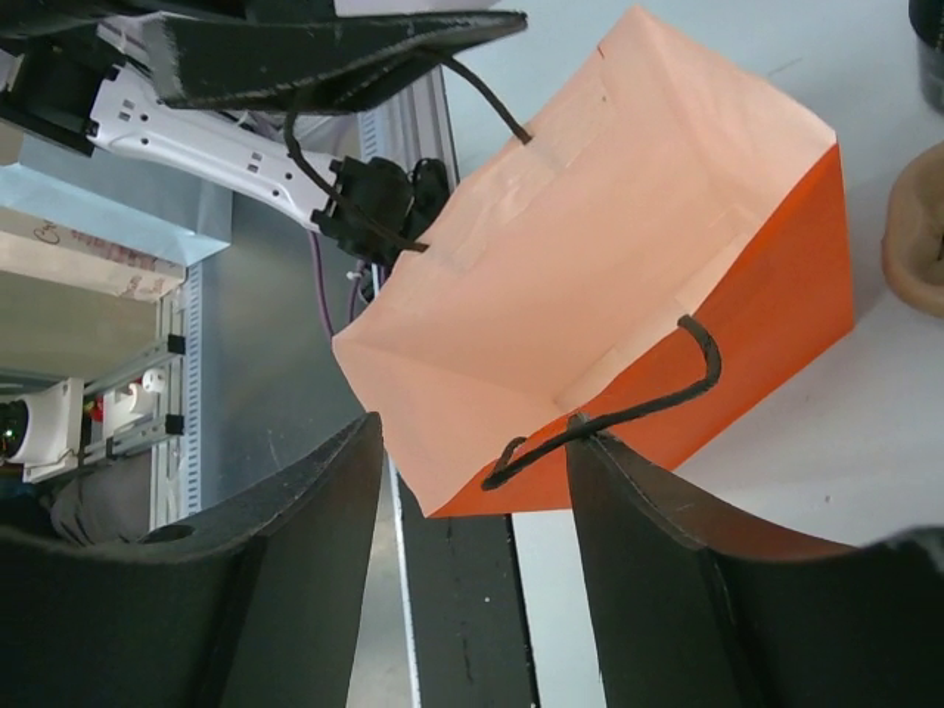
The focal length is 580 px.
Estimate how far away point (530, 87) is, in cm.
59.7
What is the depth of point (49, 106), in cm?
43.5
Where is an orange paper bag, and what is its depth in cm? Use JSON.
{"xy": [673, 191], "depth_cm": 32.4}
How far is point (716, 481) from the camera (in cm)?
43.1
